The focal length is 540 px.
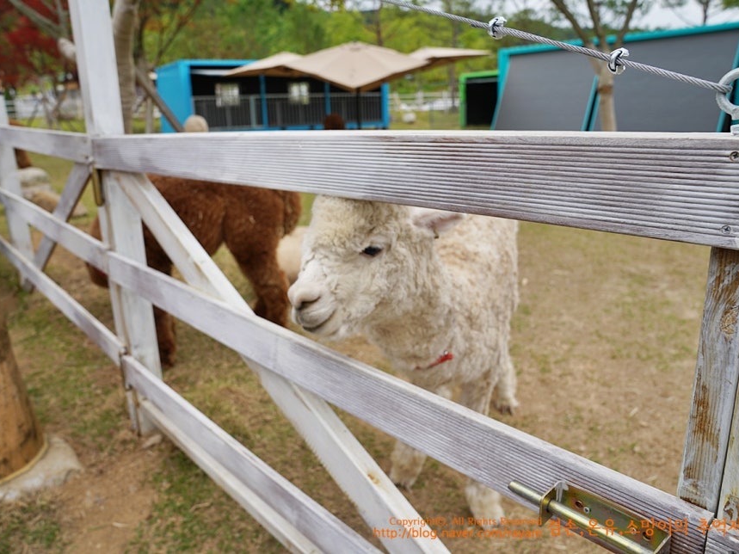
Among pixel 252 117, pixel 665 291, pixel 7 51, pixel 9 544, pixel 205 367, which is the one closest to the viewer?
pixel 9 544

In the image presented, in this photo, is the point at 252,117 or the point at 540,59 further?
the point at 252,117

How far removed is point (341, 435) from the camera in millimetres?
1452

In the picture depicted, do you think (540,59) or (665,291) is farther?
(665,291)

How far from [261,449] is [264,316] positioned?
4.62 ft

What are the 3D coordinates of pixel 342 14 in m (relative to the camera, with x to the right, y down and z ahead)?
(-0.93, -9.17, 18.82)

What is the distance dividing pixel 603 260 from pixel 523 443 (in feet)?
17.0

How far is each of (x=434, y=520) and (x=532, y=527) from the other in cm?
40

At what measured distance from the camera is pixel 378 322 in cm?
171

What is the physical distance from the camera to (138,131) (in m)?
18.7

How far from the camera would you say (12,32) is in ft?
39.1

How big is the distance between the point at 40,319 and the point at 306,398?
3810mm

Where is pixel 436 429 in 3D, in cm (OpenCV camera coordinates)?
(14, 31, 111)

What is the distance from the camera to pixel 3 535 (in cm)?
215

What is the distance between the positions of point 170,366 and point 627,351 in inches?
122

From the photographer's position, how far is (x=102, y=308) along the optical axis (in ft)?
15.0

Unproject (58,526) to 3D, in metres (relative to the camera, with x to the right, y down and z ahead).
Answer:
(-1.29, 1.03, 2.25)

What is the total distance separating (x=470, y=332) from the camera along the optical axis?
206 cm

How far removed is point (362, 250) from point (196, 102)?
50.9ft

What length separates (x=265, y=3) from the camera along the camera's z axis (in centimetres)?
2333

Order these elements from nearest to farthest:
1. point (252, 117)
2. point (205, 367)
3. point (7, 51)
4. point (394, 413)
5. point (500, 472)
1. point (500, 472)
2. point (394, 413)
3. point (205, 367)
4. point (7, 51)
5. point (252, 117)

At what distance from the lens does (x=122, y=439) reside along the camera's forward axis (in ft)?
9.25

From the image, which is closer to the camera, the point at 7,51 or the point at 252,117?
the point at 7,51
